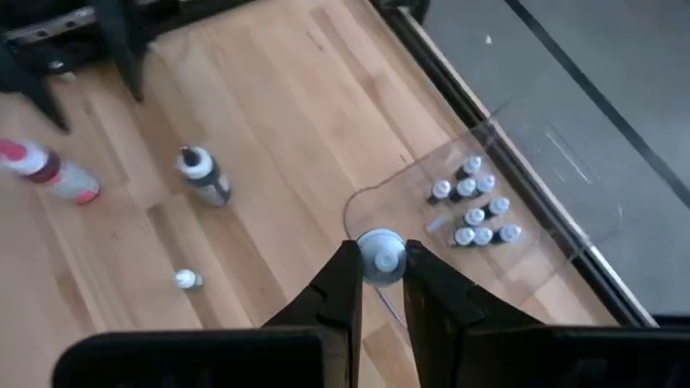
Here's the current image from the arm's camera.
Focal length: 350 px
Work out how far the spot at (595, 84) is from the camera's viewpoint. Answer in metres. About 1.616 metres
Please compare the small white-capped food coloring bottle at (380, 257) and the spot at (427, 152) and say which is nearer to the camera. The small white-capped food coloring bottle at (380, 257)
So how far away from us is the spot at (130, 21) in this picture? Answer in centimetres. About 26.3 centimetres
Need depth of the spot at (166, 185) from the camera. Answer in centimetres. About 40.1 centimetres
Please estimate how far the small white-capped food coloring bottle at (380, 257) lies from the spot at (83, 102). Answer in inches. About 18.9 inches
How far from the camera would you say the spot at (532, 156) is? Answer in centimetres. About 47.8 centimetres
